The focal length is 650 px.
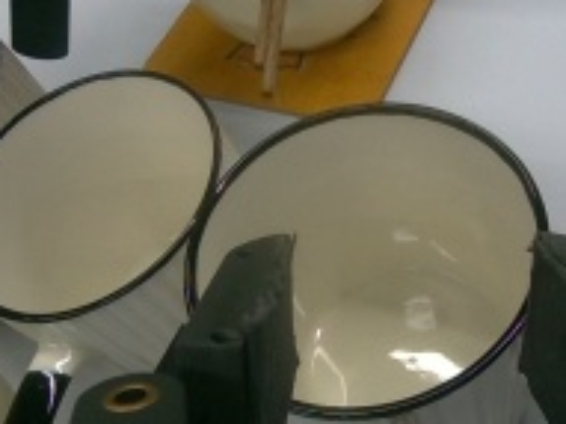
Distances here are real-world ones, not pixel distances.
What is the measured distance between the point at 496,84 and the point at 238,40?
0.460 ft

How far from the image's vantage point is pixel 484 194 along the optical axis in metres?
0.175

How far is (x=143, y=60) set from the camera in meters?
0.374

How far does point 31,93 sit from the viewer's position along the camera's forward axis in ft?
0.849

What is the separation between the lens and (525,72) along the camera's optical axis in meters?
0.289

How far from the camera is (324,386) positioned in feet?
0.761

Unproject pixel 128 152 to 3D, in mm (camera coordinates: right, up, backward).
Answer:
(-55, 21, -244)

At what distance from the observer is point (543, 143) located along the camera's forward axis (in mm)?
266

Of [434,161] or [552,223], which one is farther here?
[552,223]

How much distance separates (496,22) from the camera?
0.311 metres

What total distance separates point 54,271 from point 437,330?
13.9 centimetres

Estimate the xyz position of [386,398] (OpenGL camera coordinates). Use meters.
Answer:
(0.037, -0.066, -0.224)

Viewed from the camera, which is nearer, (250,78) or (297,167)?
(297,167)

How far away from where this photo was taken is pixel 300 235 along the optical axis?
20.9 cm

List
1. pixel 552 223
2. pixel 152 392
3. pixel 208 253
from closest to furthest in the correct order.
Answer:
1. pixel 152 392
2. pixel 208 253
3. pixel 552 223

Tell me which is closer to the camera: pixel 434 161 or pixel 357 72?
pixel 434 161

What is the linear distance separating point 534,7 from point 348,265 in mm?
174

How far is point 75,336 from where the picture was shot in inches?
6.99

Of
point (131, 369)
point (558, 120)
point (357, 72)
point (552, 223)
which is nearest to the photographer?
point (131, 369)

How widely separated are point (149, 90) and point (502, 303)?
0.137 m

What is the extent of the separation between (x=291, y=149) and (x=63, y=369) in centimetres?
8.7

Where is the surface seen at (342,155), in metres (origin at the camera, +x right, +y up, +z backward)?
(0.018, 0.016, -0.189)

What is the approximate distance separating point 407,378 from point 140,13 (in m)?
0.279
